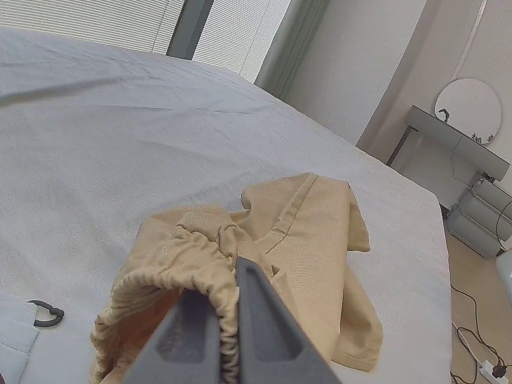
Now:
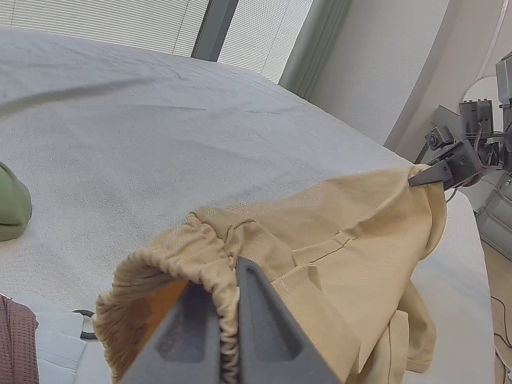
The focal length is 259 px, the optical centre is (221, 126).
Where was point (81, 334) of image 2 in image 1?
[34, 322]
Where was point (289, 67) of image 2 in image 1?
[265, 65]
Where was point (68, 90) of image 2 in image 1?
[36, 91]
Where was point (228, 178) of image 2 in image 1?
[186, 178]
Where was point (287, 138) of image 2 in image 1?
[252, 138]
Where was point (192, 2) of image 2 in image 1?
out of view
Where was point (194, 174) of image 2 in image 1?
[153, 174]
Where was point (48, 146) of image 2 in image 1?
[13, 147]
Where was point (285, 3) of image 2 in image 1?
[262, 2]
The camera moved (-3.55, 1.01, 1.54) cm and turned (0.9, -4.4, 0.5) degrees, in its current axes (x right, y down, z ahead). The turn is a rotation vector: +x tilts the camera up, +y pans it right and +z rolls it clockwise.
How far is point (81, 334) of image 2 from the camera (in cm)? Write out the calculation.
Same point in image 1: (34, 322)
Lens distortion: too large to triangulate
Depth by eye ≈ 13.9 cm
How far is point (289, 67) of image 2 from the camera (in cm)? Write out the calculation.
Same point in image 1: (265, 65)
Lens distortion: small
Without the rotation = (265, 65) rotated by (-0.9, 4.4, -0.5) degrees = (285, 68)
Shift in x = 285 - 289 = -4 px, too small to triangulate
Depth by eye ≈ 190.3 cm
